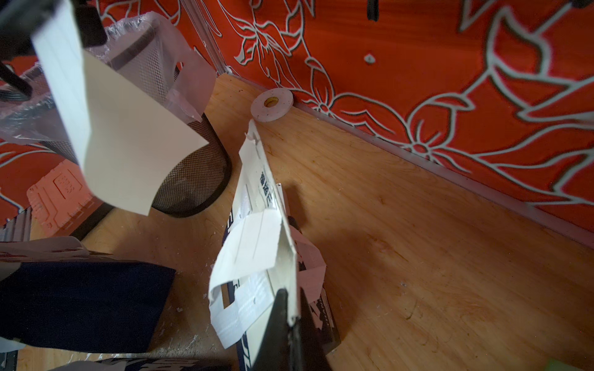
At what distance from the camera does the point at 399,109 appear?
Around 363 mm.

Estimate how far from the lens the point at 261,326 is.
Close to 123 mm.

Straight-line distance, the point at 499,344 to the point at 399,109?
I get 315 mm.

